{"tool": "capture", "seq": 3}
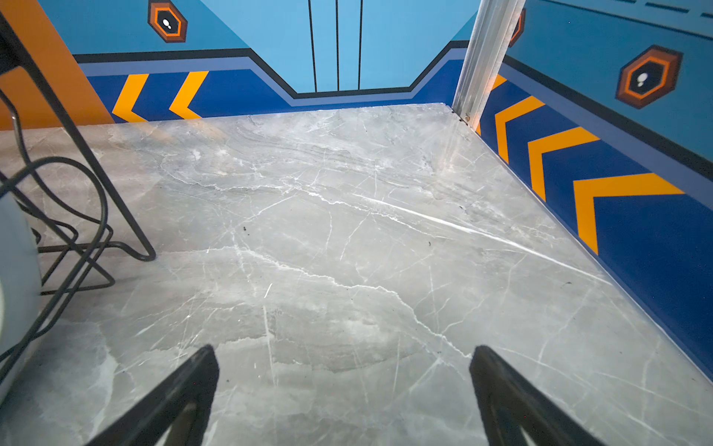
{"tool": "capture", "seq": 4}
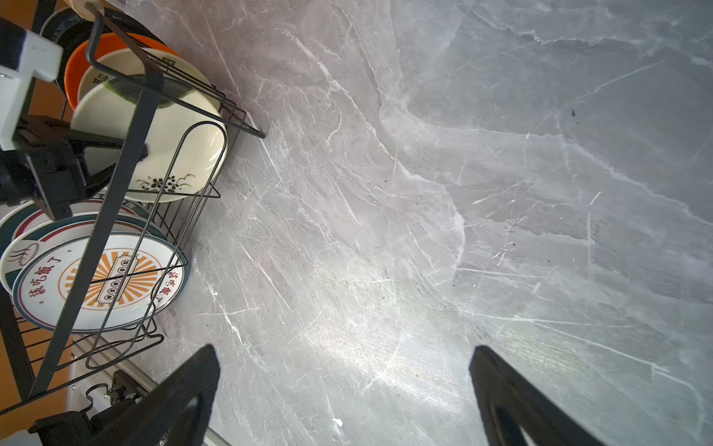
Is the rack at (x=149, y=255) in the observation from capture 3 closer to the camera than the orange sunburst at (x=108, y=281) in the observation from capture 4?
yes
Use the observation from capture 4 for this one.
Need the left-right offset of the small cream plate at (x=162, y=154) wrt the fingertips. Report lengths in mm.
left 236 millimeters
